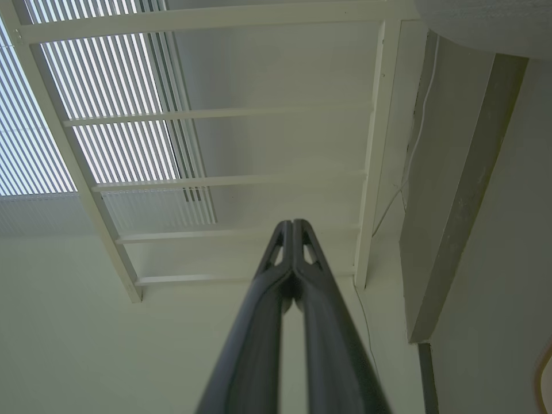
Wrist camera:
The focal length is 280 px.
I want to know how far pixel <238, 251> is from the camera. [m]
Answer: 1.070 m
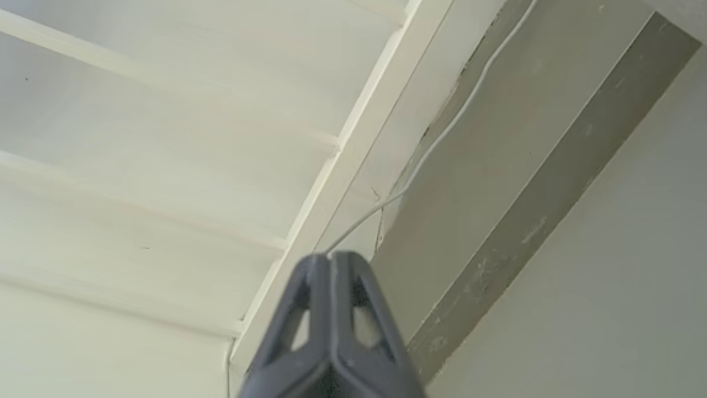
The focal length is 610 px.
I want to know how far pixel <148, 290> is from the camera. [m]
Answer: 0.976 m
